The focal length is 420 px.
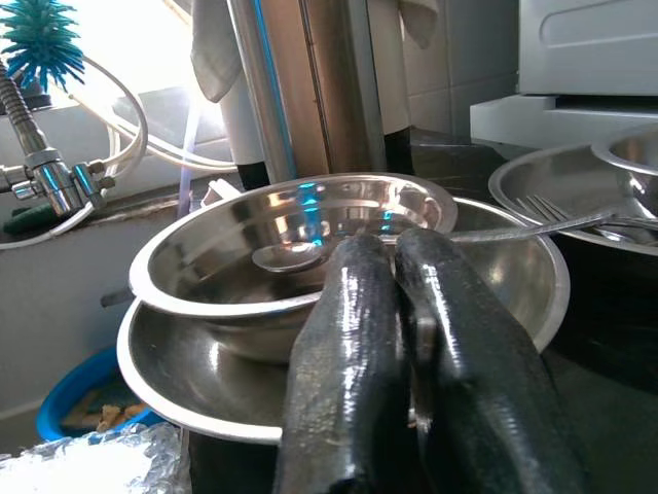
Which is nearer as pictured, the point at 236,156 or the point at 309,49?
the point at 309,49

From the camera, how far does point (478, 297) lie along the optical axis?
65mm

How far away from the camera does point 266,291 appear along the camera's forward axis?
0.21 meters

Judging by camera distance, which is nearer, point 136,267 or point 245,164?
point 136,267

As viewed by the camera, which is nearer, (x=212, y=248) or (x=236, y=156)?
(x=212, y=248)

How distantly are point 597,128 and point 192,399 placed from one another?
1.381 ft

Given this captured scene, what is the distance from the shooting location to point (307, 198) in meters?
0.23

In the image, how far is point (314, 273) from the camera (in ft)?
0.68

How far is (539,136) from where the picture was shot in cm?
44.7

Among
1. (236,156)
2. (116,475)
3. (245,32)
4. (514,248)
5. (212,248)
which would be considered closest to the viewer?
(116,475)

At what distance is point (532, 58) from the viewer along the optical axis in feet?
1.43

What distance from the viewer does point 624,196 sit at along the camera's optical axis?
214mm

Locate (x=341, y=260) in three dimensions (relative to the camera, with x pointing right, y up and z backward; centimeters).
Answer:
(0.3, -0.4, -7.6)

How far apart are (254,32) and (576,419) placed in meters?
0.30

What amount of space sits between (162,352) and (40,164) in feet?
0.79

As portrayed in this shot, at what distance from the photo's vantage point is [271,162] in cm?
34.1

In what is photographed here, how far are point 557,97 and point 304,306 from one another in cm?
43.2

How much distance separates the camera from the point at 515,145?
44.2 centimetres

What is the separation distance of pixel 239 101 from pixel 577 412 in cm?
36.3

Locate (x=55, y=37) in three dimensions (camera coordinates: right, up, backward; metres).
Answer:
(-0.212, 0.158, -0.318)

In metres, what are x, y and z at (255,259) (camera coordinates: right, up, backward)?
(-0.037, -0.011, -0.215)

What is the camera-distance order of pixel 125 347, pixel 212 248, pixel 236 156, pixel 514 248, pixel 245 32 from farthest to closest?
pixel 236 156
pixel 245 32
pixel 212 248
pixel 514 248
pixel 125 347

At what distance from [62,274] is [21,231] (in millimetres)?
64
